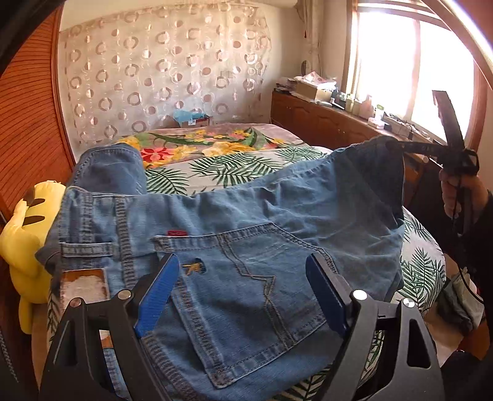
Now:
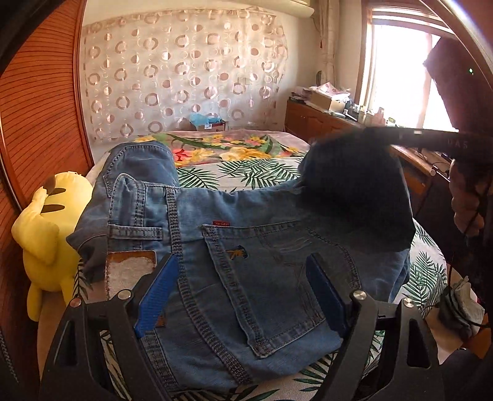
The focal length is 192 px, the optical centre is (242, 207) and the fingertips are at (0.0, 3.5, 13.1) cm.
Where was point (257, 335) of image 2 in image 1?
[216, 362]
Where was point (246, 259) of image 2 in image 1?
[205, 274]
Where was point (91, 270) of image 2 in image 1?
[56, 286]
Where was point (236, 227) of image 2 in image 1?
[195, 236]
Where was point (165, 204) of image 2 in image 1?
[114, 216]
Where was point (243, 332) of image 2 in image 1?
[199, 358]
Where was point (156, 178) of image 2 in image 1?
[118, 184]
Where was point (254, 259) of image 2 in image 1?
[215, 274]
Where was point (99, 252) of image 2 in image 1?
[58, 270]
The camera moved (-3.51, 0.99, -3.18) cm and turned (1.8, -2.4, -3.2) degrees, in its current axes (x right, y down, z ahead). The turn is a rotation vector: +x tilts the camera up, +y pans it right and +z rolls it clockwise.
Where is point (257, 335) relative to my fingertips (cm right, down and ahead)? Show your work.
Same point in image 1: (216, 362)
Lens distortion: too large to triangulate
Estimated depth ≈ 14.0 cm
Right of the camera ≈ 1.3 cm
Down from the camera ≈ 11.2 cm
Offset = (right, down, depth) − fingertips = (1.3, 11.2, 14.0) − (0.0, 3.5, 13.1) = (1.3, 7.7, 0.9) cm
Between the fingers? no
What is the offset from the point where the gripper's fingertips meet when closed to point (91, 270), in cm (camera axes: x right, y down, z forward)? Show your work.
Same point in image 1: (56, 286)
Lens distortion: too large to triangulate
Estimated depth ≈ 16.3 cm
Right of the camera ≈ -17.8 cm
Down from the camera ≈ 7.3 cm
Offset = (right, down, depth) − fingertips = (-17.8, 7.3, 16.3) − (0.0, 3.5, 13.1) = (-17.8, 3.8, 3.2) cm
Between the fingers? no
